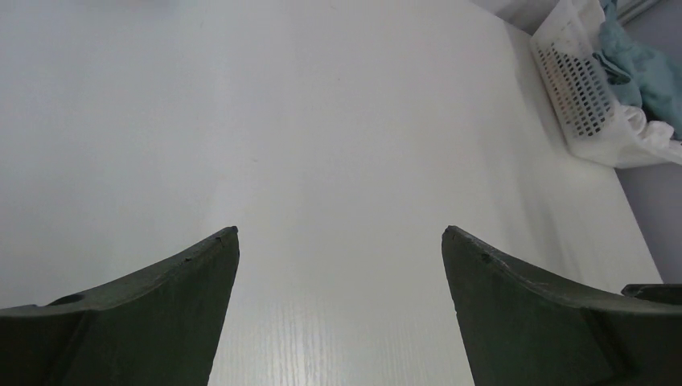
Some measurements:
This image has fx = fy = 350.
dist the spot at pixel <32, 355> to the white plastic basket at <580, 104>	73.4 cm.
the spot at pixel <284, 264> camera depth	27.4 cm.
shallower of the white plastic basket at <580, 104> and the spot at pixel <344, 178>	The spot at pixel <344, 178>.
